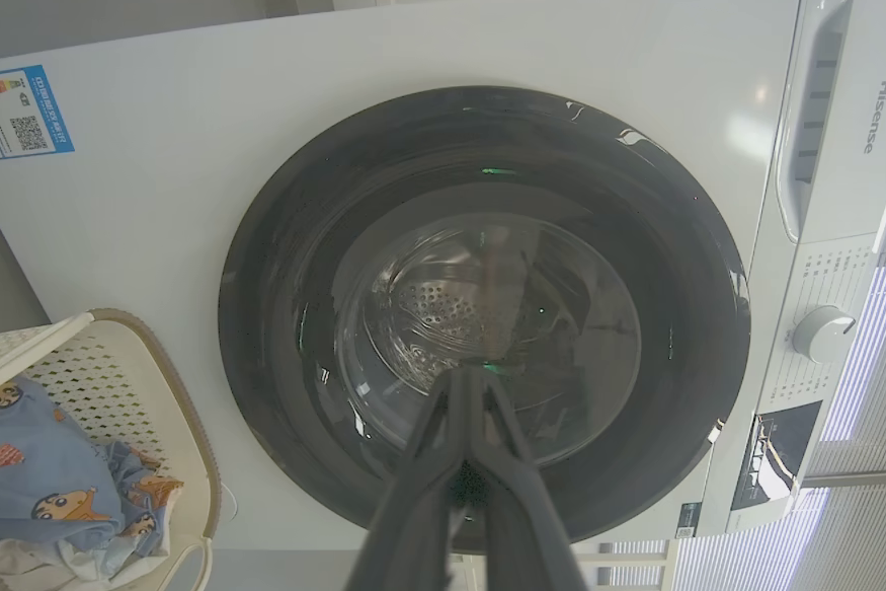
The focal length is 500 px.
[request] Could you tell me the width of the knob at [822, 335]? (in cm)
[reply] Roughly 4.9 centimetres.
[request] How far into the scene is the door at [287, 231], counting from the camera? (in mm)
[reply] Roughly 395 millimetres.
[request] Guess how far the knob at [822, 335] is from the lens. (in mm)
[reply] Roughly 444 millimetres.
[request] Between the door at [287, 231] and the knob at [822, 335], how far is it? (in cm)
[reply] Roughly 47.1 centimetres.
